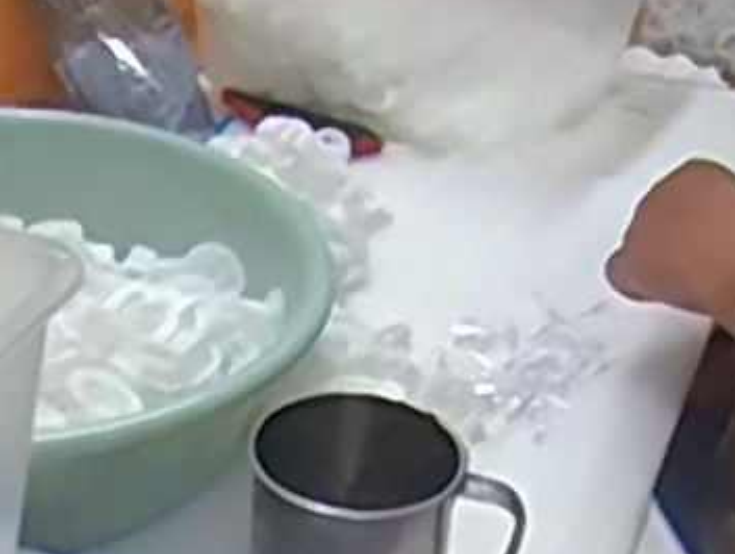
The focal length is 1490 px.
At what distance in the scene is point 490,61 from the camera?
3.320ft

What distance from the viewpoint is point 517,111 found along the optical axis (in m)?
1.025

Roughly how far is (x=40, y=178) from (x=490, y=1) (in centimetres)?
36.5

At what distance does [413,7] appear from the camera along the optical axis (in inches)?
39.31

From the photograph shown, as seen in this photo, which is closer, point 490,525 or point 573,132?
point 490,525

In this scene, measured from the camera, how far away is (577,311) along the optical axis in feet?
2.678

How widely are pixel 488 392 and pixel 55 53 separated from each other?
36.1 cm

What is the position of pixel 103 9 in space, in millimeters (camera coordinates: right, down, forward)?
(-169, -170, 939)

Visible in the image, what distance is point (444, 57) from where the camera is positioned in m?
1.015

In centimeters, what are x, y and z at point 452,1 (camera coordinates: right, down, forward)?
(5.7, -18.5, 98.8)

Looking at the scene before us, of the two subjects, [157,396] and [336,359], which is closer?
[157,396]

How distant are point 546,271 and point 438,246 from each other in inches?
2.75

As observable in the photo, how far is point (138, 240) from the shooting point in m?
0.751

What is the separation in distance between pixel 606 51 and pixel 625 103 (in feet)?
0.145

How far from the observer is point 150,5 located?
37.37 inches

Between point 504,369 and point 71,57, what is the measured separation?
345 millimetres

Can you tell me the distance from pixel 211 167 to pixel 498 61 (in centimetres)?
34.6

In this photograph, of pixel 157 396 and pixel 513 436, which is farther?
pixel 513 436

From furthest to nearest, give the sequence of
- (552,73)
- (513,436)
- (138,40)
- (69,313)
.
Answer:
(552,73) > (138,40) > (513,436) > (69,313)

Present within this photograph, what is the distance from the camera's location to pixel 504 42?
1.001 m

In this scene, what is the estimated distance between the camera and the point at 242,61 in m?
1.013

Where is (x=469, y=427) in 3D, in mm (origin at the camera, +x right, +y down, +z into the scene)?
(48, 71, 709)

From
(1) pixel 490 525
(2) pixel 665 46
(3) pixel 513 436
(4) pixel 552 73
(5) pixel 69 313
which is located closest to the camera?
(1) pixel 490 525
